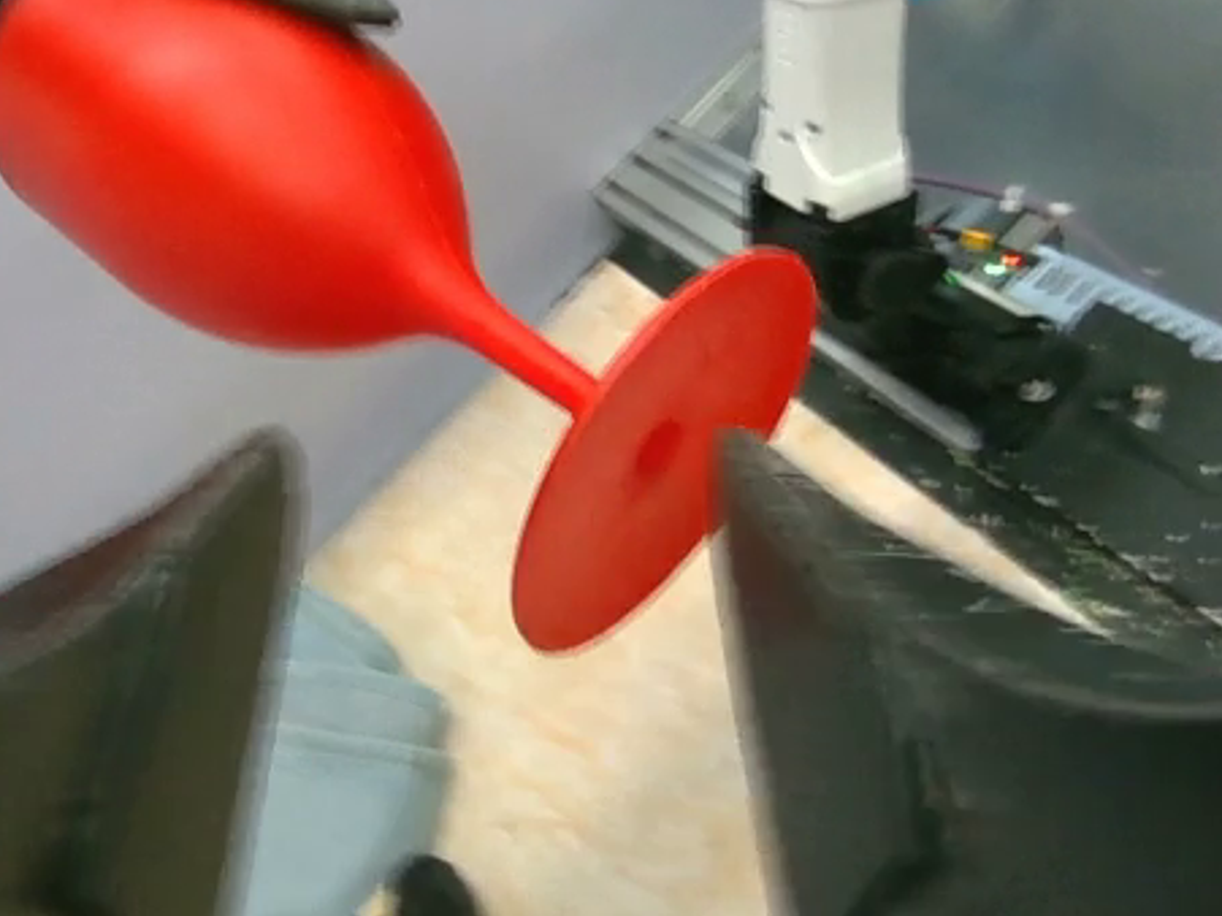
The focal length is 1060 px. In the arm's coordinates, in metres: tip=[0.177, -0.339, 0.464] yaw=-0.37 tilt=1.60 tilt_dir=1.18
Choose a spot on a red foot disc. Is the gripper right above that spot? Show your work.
Red foot disc: pixel (627, 502)
Spot straight below the gripper: (595, 525)
Gap right in the image: about 0.007 m
Gap up in the image: about 0.001 m
Image right, in the arm's axes = (cos(yaw), sin(yaw)) = (cos(-0.37), sin(-0.37)) = (0.932, -0.362)
Image up, in the arm's axes = (-sin(yaw), cos(yaw)) = (0.362, 0.932)
Move = gap right * image right + gap up * image up = 0.007 * (0.932, -0.362) + 0.001 * (0.362, 0.932) = (0.007, -0.002) m
Target = tip + move = (0.177, -0.339) + (0.007, -0.002) = (0.184, -0.341) m
Distance to move = sqrt(0.007^2 + (-0.002)^2) = 0.007 m
Lined up (within 0.02 m)? 0.007 < 0.02, so yes
